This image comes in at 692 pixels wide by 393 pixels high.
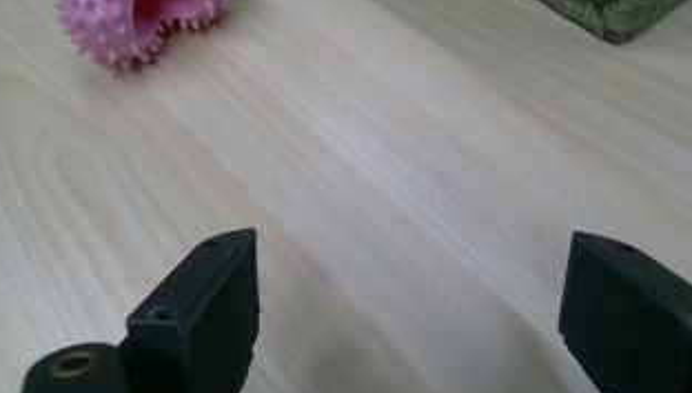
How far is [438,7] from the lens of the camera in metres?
0.178

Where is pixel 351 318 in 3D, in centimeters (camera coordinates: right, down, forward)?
(0.1, 3.1, 12.3)

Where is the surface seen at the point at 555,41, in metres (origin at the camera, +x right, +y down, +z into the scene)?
(0.071, -0.052, 0.163)

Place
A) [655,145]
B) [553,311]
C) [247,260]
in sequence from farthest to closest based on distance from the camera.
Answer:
[655,145] → [553,311] → [247,260]

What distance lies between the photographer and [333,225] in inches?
5.39

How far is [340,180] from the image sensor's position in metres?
0.144

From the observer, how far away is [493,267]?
12.5 centimetres

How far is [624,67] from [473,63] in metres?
0.048

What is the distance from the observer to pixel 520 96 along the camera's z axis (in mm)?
153

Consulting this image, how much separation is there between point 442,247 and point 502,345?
0.097 feet

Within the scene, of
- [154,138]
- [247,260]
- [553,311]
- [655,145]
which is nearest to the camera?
[247,260]

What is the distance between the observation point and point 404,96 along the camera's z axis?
0.158m

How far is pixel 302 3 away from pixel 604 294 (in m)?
0.152

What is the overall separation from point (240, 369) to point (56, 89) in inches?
5.64

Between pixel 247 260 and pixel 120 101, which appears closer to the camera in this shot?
pixel 247 260

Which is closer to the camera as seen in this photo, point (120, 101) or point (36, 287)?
point (36, 287)

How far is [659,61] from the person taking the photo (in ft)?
0.505

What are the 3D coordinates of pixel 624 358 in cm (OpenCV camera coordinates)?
(4.5, 2.6, 7.4)

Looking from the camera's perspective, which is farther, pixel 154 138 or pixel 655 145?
pixel 154 138

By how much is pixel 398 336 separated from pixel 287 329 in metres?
0.028

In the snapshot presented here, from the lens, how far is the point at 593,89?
0.495 ft

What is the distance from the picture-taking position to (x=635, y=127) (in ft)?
0.467

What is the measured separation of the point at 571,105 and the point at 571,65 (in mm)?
17
